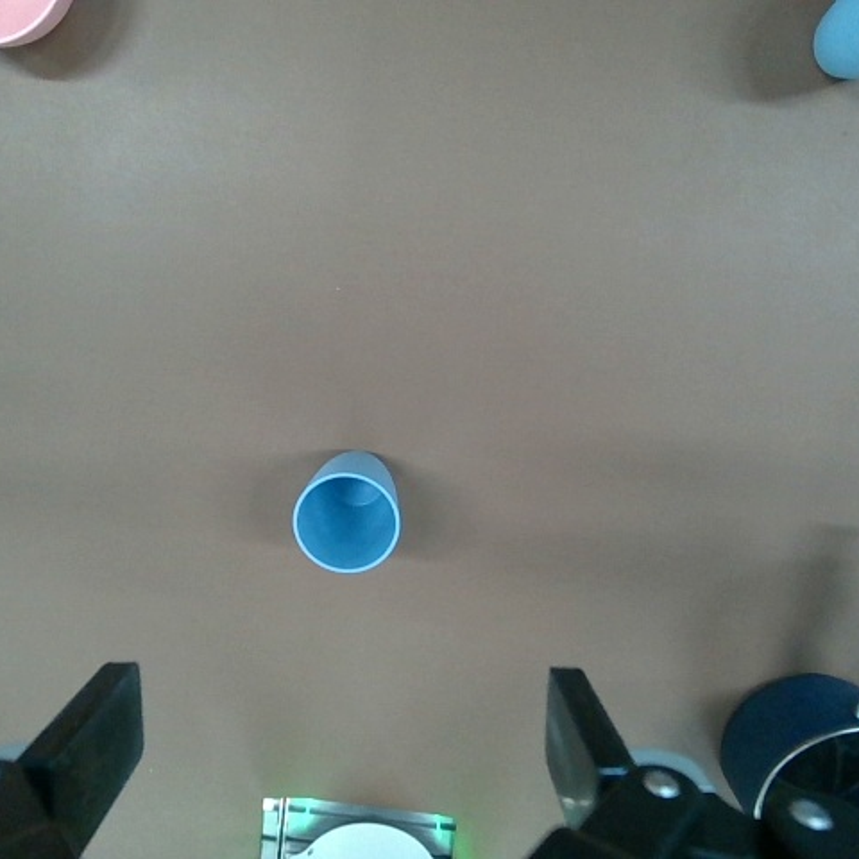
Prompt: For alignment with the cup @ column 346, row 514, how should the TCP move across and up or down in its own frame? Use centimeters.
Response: 2.8 left / 5.9 down

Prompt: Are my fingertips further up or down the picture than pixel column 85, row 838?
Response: up

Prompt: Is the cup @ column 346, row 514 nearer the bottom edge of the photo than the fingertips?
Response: no

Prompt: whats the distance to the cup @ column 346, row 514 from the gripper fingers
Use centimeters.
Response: 42.6

